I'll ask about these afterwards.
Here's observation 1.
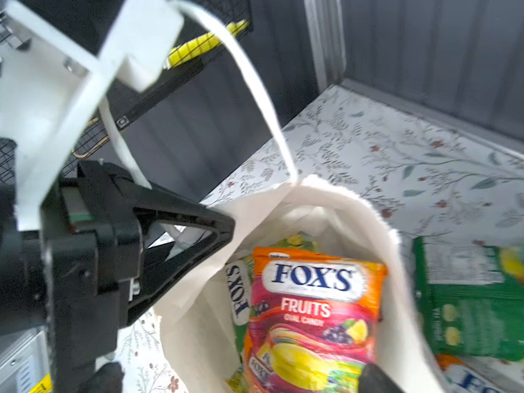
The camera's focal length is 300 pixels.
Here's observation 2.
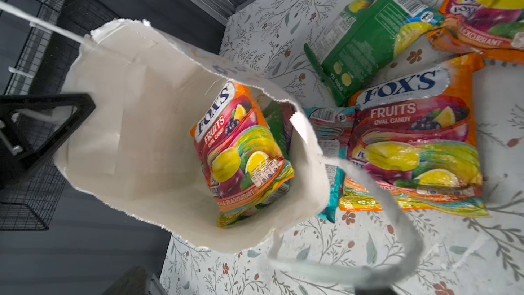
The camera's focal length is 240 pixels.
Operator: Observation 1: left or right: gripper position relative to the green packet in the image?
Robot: left
